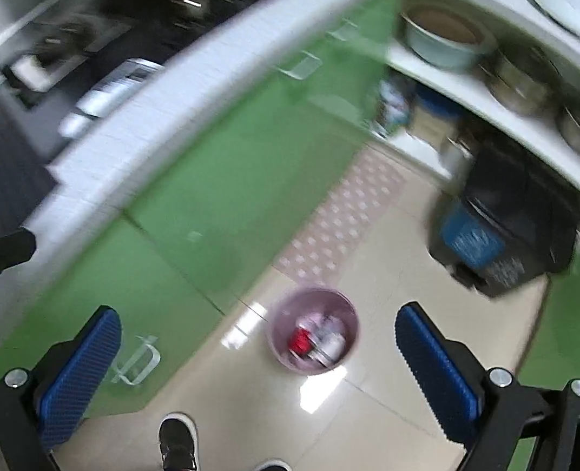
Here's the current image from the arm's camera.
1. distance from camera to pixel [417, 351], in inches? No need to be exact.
About 4 in.
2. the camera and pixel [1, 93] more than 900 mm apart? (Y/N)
N.
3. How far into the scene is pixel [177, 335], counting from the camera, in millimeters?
About 736 mm.
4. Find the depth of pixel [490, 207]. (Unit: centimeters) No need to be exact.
About 74 cm.
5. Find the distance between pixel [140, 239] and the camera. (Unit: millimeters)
About 407 mm.
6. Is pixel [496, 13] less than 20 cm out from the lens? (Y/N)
N.
